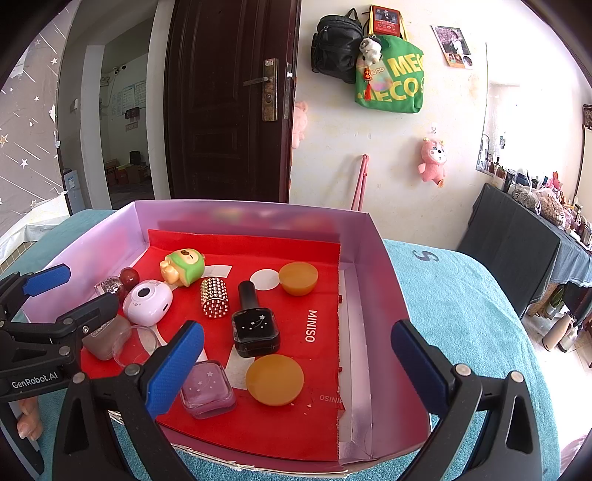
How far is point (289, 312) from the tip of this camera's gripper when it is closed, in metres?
0.068

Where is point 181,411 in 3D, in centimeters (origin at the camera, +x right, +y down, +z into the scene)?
(-7.7, 10.3, 11.0)

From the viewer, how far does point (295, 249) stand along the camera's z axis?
245 mm

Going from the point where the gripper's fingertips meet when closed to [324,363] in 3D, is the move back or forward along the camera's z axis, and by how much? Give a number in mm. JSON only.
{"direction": "forward", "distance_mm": 24}

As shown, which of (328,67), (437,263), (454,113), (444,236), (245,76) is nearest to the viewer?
(437,263)

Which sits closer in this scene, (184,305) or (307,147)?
(184,305)

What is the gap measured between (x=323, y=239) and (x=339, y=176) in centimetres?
95.7

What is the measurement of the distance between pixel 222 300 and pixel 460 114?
52.60 inches

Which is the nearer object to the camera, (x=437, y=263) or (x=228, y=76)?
(x=437, y=263)

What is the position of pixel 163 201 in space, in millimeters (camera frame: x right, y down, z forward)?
(-167, -70, 243)

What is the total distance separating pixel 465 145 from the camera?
85.4 centimetres

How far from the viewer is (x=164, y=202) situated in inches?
9.55

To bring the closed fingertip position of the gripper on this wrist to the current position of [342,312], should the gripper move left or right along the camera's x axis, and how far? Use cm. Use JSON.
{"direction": "right", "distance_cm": 4.0}

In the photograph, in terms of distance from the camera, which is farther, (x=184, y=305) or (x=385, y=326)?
(x=184, y=305)

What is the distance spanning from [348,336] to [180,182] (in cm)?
126.9

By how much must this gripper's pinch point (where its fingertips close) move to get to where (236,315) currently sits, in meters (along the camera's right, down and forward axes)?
(-0.047, 0.009, 0.036)

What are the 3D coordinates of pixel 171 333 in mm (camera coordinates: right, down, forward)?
(-107, 66, 165)

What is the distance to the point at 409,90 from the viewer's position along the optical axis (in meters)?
0.671

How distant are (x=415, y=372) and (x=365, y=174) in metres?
1.083

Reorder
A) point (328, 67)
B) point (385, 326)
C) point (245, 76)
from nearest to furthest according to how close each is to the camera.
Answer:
point (385, 326) < point (245, 76) < point (328, 67)

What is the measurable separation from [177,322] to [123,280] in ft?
0.273

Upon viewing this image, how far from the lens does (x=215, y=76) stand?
0.698 meters

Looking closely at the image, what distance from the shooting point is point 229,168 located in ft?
3.029

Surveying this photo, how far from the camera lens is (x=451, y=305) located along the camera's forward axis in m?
0.206

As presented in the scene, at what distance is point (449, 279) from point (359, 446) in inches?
9.19

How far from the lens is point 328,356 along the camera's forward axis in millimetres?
158

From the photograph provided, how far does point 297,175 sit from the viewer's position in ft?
3.715
